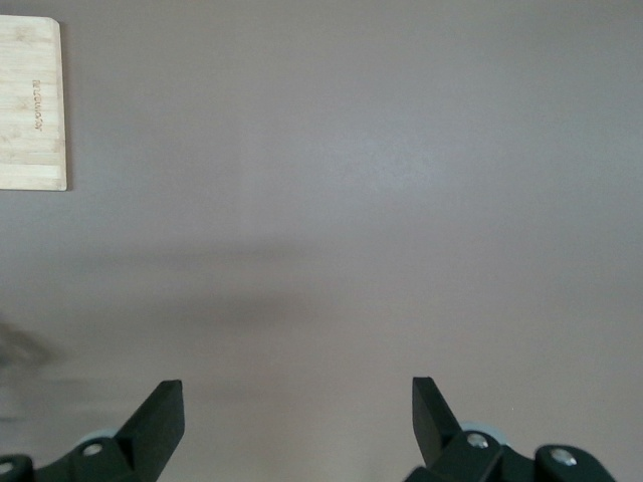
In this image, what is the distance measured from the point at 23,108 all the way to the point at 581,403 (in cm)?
97.3

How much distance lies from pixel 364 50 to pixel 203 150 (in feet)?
0.908

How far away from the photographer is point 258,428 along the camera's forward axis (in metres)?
0.633

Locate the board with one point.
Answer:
(31, 99)

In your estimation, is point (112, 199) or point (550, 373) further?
point (550, 373)

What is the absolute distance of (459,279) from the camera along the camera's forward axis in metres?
0.606

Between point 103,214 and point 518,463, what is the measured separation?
0.628 m

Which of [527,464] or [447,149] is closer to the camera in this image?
[527,464]

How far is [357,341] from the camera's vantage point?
61.6 centimetres

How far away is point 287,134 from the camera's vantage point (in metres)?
0.575

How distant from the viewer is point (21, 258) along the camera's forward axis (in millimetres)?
593

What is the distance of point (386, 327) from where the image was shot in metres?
0.614

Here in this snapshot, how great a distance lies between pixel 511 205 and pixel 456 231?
9.3cm

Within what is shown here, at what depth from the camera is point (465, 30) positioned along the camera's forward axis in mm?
559

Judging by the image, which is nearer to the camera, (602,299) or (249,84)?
(249,84)

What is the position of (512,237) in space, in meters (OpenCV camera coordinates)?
(0.292, -0.008, 0.598)

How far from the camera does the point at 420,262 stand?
1.974 ft

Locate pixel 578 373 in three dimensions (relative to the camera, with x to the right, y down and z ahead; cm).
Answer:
(41.4, 21.3, 62.7)
